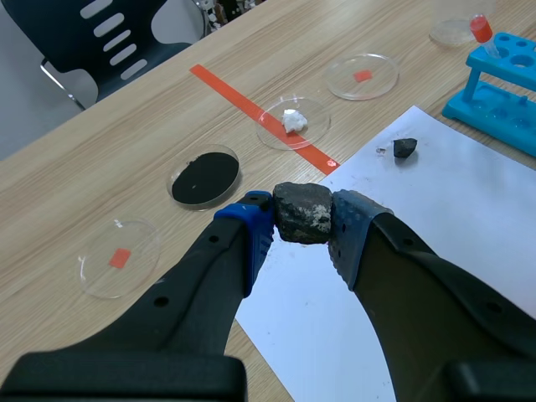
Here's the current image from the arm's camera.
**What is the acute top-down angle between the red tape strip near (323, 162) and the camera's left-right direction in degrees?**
53

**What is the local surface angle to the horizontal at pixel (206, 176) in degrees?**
3

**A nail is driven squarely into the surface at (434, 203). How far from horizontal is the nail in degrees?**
90

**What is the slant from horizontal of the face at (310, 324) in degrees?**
0

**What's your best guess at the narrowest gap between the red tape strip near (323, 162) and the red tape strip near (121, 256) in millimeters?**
211

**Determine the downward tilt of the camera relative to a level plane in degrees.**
53

